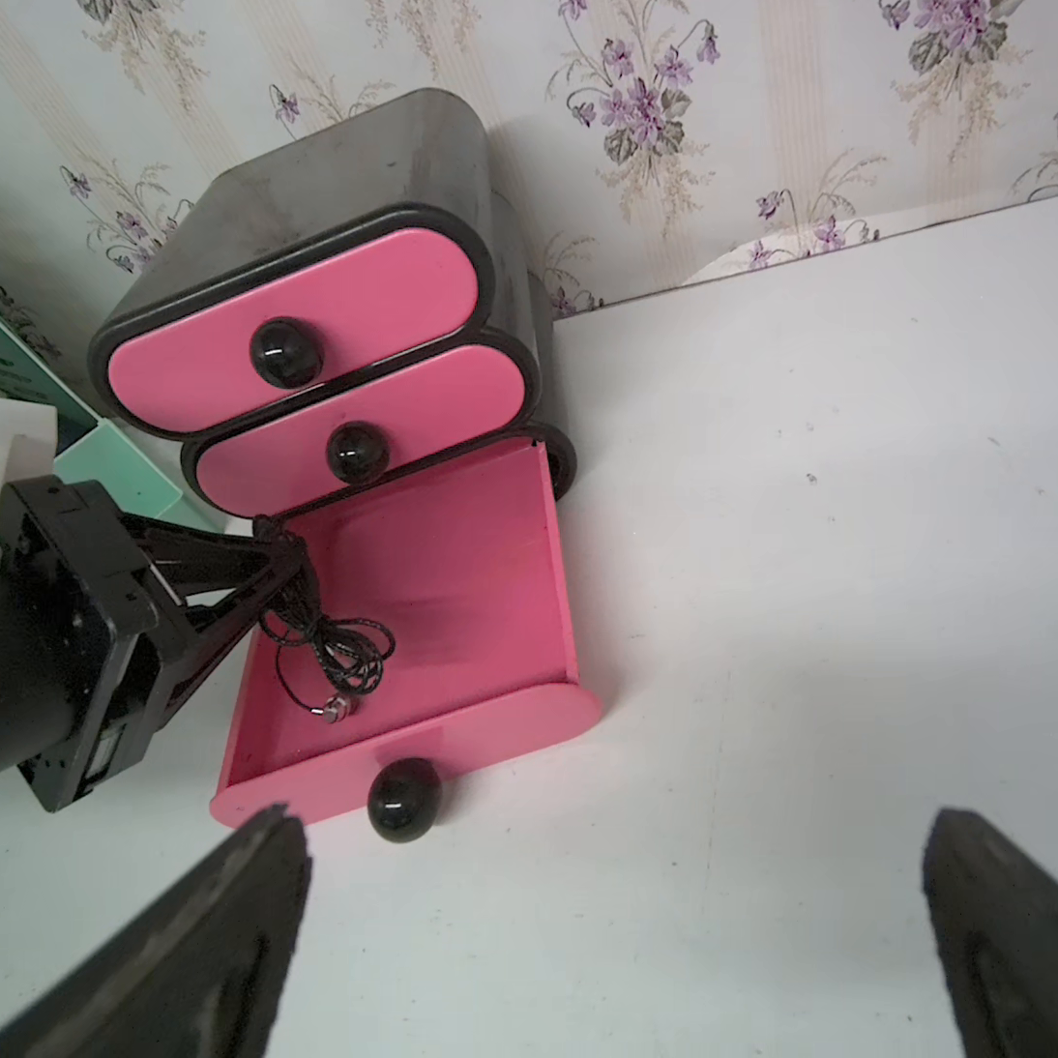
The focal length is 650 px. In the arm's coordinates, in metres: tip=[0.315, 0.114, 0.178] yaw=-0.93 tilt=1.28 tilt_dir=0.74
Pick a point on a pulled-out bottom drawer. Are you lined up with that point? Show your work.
Pulled-out bottom drawer: pixel (473, 581)
Spot straight below the gripper: (765, 1041)
Offset right in the picture ≈ -0.129 m
Offset up in the picture ≈ 0.190 m
Picture right, in the arm's axes = (cos(yaw), sin(yaw)) = (cos(-0.93), sin(-0.93)) = (0.598, -0.802)
Picture up, in the arm's axes = (-sin(yaw), cos(yaw)) = (0.802, 0.598)
Move = offset right × picture right + offset up × picture up = -0.129 × (0.598, -0.802) + 0.190 × (0.802, 0.598) = (0.075, 0.217) m
New position = tip + move = (0.315, 0.114) + (0.075, 0.217) = (0.390, 0.331) m
Length of the move = √(0.075² + 0.217²) = 0.230 m
Lined up (within 0.02 m)? 0.230 ≥ 0.02, so no
